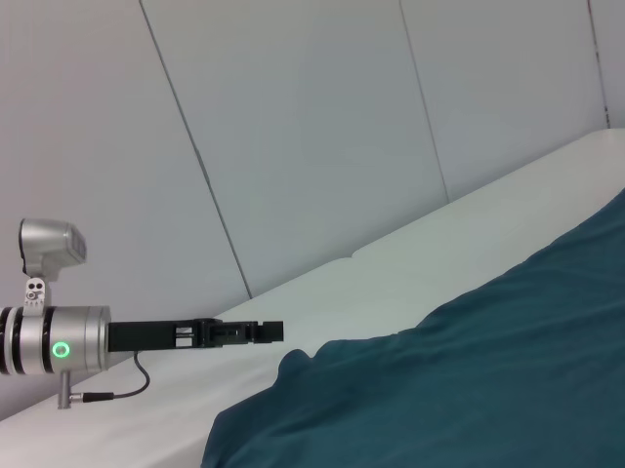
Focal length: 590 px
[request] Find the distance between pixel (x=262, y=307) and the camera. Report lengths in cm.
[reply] 84.2 centimeters
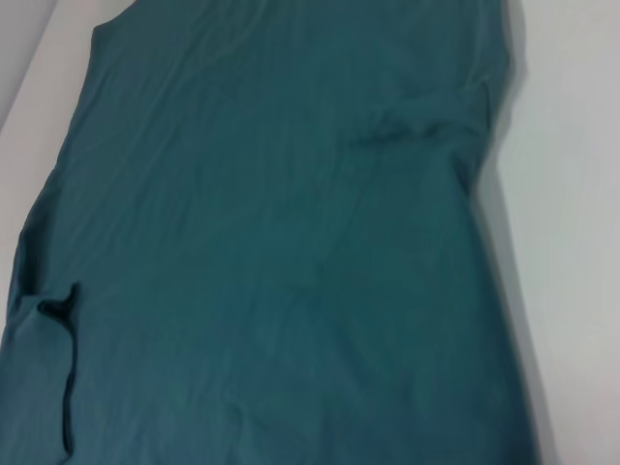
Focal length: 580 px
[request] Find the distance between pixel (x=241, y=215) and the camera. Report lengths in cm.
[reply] 39.5 centimeters
